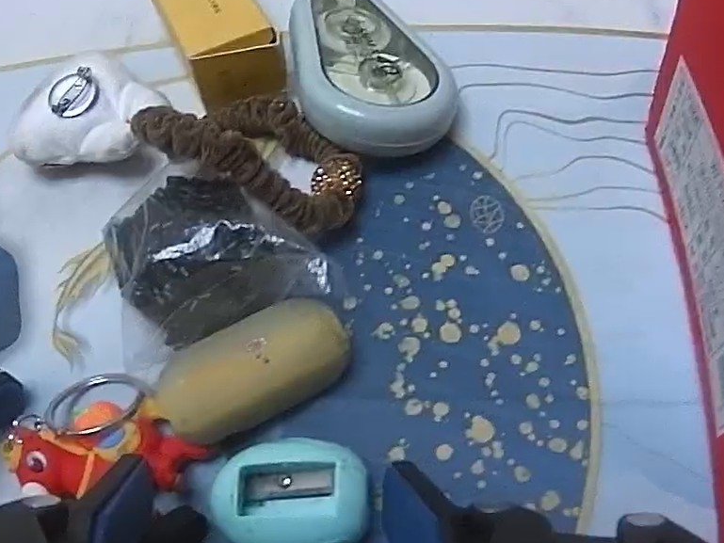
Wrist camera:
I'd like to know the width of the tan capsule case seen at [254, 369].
1.1 in.

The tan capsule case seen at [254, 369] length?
2.2 in.

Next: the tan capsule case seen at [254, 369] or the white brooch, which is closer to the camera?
The tan capsule case.

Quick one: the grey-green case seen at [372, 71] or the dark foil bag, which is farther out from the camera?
The grey-green case.

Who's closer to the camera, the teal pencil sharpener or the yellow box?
The teal pencil sharpener.

